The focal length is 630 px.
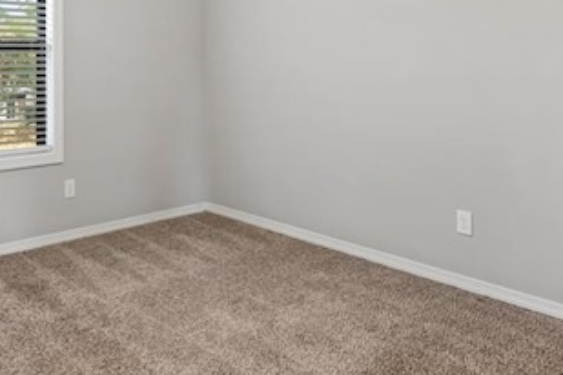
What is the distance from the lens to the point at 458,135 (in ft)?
11.5

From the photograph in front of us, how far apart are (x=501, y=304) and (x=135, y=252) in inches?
79.7

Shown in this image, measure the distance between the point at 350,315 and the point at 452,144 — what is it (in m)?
1.10

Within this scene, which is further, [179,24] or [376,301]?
[179,24]

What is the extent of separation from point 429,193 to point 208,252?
133 centimetres

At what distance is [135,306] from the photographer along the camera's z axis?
3.02 metres

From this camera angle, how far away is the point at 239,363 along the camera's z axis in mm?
2541

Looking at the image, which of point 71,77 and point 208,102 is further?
point 208,102

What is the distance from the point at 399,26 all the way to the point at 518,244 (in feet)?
4.30

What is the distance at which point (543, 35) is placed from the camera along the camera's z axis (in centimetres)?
314

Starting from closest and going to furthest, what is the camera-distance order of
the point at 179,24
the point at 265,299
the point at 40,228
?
the point at 265,299, the point at 40,228, the point at 179,24

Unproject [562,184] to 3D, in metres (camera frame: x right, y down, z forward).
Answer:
(1.26, -0.02, 3.19)

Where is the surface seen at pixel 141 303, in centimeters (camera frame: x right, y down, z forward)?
(-70, 57, 307)

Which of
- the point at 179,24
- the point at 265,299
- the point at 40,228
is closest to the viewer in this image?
the point at 265,299

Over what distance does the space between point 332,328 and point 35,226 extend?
2.03 metres

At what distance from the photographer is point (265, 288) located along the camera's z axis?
3.38 metres

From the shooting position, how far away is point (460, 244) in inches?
141

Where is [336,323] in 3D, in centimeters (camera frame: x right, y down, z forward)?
(23, 62, 300)

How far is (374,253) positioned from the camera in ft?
12.9

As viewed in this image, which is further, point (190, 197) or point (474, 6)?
point (190, 197)

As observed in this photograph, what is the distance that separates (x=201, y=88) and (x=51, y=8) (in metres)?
1.38

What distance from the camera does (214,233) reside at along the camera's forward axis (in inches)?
170

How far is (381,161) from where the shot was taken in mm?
3850
